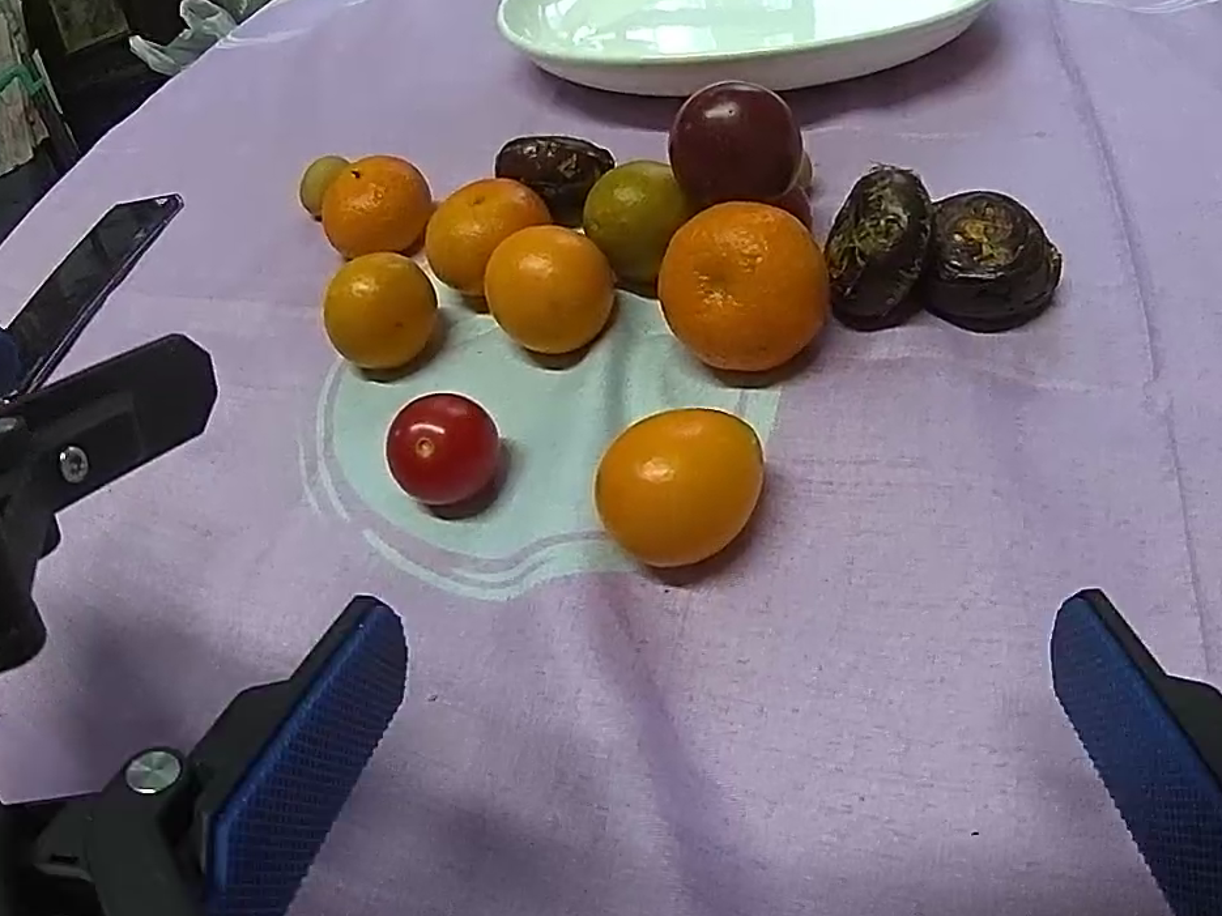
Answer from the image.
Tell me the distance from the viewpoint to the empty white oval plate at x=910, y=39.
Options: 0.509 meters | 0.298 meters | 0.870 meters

0.298 meters

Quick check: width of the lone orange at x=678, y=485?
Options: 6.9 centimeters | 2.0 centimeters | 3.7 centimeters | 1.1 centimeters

3.7 centimeters

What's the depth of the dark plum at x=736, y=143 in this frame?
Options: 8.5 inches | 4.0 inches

8.5 inches

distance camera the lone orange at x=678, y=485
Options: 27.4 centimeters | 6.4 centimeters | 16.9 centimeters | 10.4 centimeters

16.9 centimeters

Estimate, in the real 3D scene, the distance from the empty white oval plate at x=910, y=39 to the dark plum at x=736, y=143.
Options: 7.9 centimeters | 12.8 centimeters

12.8 centimeters

